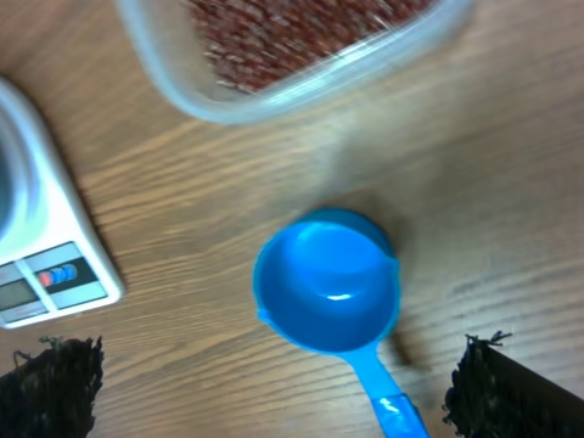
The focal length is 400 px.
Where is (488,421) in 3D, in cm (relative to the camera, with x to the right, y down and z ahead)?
(4.2, 4.3, 8.4)

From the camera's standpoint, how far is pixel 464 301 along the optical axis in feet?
0.86

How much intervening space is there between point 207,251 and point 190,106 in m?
0.14

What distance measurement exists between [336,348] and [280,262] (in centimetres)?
6.6

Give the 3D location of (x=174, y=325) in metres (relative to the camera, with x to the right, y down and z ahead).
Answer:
(-0.100, 0.090, 0.332)

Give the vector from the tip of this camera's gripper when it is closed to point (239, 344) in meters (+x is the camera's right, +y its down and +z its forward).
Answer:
(-0.041, 0.068, 0.226)

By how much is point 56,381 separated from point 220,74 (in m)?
0.19

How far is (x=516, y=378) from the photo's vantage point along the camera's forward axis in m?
0.07

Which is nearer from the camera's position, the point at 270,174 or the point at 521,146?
the point at 521,146

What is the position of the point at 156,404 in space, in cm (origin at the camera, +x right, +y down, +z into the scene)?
(-12.8, 17.5, 36.8)

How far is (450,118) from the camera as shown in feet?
0.76

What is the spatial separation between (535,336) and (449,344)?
0.174ft

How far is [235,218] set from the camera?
28.7cm

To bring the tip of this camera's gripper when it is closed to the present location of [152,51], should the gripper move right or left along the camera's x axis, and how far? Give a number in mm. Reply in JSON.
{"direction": "left", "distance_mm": 66}

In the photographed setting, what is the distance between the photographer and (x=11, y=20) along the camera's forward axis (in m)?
0.28

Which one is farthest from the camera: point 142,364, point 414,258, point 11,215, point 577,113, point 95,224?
point 142,364

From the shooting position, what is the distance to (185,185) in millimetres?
289

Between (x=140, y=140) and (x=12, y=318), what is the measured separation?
0.734 ft

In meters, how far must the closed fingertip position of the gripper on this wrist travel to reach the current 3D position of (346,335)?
0.17

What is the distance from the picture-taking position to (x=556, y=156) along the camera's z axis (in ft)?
0.73

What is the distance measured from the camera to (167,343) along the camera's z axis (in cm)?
34.0

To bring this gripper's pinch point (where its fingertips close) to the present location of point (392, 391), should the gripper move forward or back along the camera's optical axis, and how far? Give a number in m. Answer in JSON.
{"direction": "forward", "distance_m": 0.148}

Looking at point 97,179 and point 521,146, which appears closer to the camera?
point 521,146

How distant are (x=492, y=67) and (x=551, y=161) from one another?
0.207 ft

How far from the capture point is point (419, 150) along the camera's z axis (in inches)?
9.50

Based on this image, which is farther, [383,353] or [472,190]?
[383,353]

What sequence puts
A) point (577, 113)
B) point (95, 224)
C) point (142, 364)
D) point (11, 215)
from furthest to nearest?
point (142, 364) > point (95, 224) > point (11, 215) > point (577, 113)
